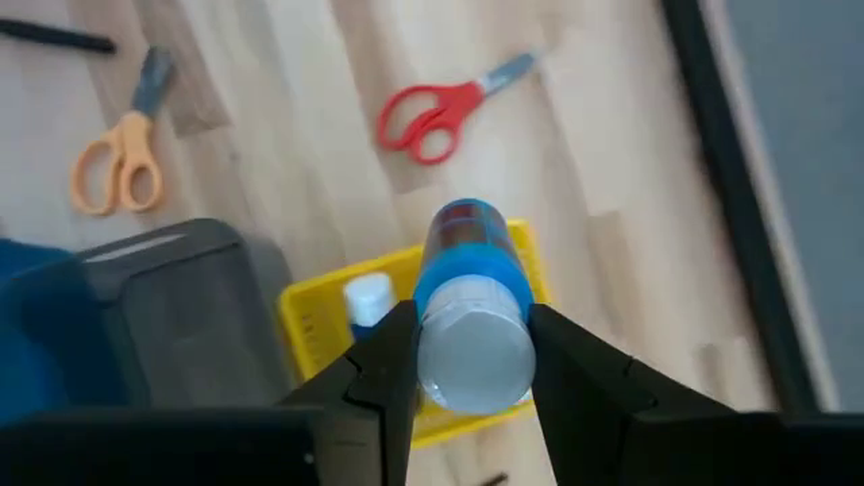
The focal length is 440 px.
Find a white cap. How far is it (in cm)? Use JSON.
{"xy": [370, 297], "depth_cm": 24.7}
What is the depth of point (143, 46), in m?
0.305
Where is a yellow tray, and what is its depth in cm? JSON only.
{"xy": [313, 315], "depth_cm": 28.6}
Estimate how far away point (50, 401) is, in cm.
25.4
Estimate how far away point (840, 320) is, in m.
0.329
